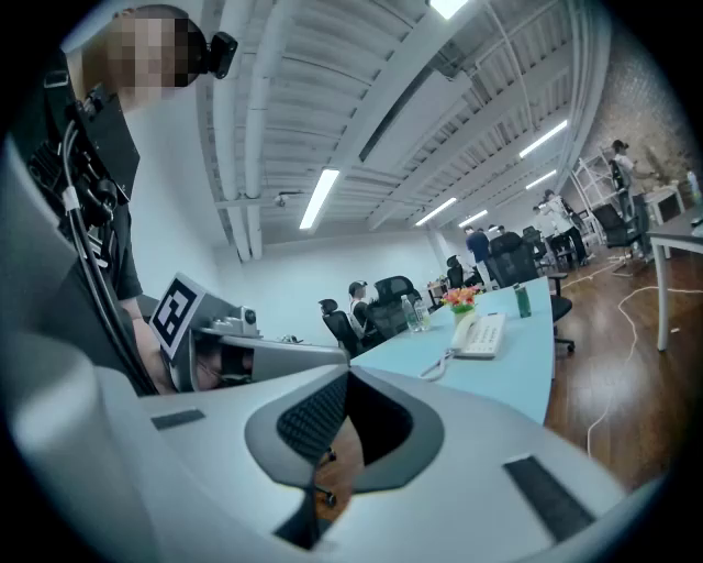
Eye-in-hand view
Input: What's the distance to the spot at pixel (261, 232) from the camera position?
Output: 2.99 metres
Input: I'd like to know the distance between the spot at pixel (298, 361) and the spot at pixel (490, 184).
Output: 5.97 metres
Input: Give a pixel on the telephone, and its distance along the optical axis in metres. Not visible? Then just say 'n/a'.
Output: (481, 337), 0.44 metres
